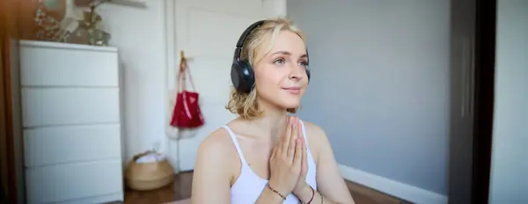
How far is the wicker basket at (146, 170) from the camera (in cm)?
201.8
